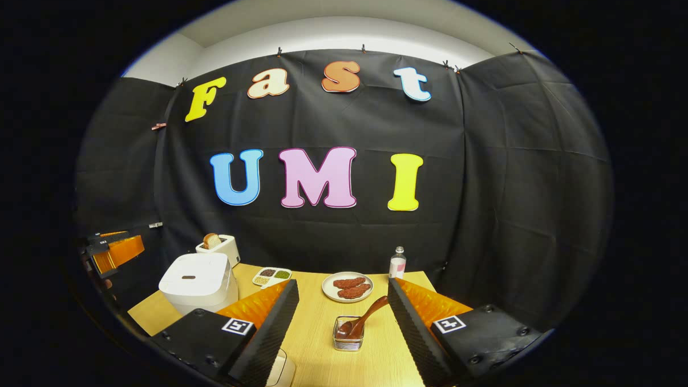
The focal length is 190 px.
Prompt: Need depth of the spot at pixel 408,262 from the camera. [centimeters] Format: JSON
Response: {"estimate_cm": 84.9}

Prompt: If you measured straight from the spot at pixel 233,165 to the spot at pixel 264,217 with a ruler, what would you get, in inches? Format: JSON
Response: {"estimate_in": 13.3}

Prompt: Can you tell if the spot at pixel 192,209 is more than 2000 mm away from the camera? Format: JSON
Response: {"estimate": false}

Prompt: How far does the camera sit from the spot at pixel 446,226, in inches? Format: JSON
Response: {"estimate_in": 33.0}

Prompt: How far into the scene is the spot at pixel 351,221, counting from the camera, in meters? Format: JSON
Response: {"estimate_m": 0.834}

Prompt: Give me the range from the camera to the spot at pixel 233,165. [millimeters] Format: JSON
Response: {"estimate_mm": 790}

